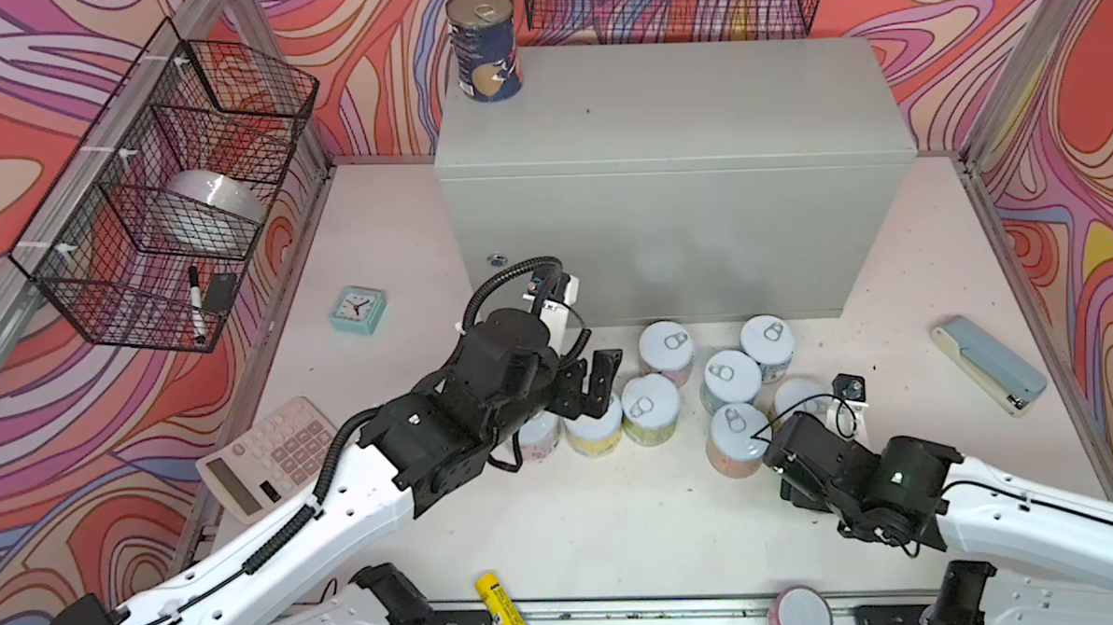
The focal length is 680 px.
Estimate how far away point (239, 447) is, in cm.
86.9
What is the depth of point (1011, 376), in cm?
90.4
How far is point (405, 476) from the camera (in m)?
0.511
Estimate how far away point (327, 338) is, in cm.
100.0
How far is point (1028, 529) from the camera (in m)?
0.510
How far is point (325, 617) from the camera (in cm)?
59.1
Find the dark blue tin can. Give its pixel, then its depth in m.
(481, 19), 0.734 m
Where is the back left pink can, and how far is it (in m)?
(666, 347), 0.929 m
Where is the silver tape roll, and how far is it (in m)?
(211, 210), 0.713 m
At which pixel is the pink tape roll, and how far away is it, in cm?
(800, 618), 72.8 cm
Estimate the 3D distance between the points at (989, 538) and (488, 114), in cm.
63.8
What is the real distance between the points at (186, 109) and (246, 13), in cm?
31.5
